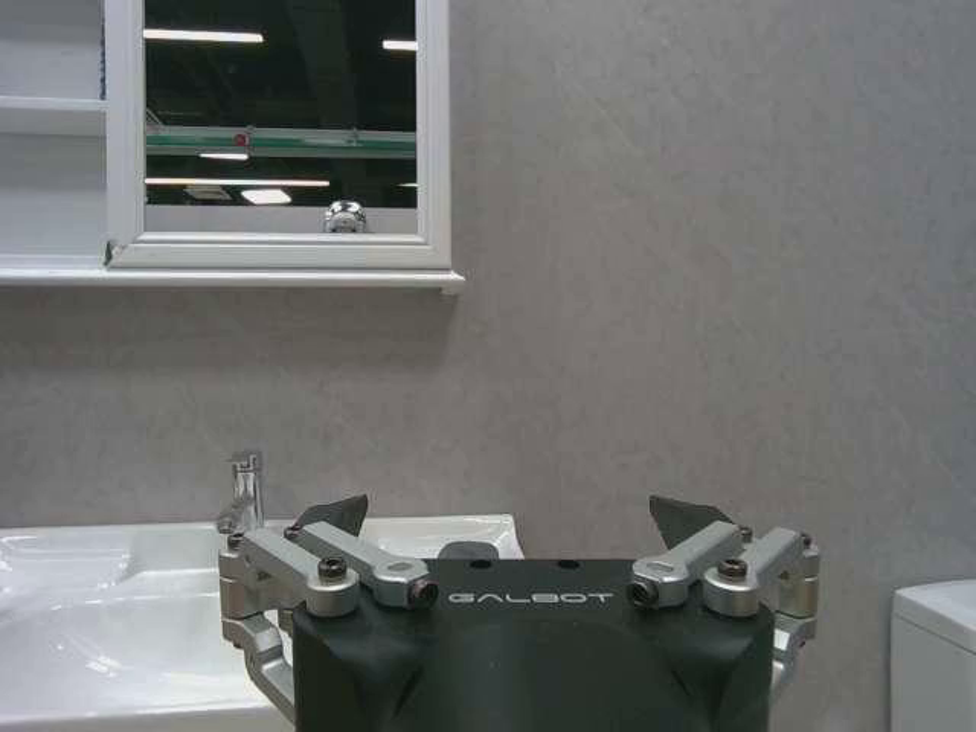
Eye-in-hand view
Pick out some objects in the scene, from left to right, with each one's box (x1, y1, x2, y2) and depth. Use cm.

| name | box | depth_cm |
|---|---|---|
| white ceramic sink | [0, 515, 522, 732] | 78.6 |
| white mirror cabinet | [0, 0, 464, 293] | 82.7 |
| chrome faucet | [215, 451, 264, 534] | 85.5 |
| white toilet tank | [891, 581, 976, 732] | 98.1 |

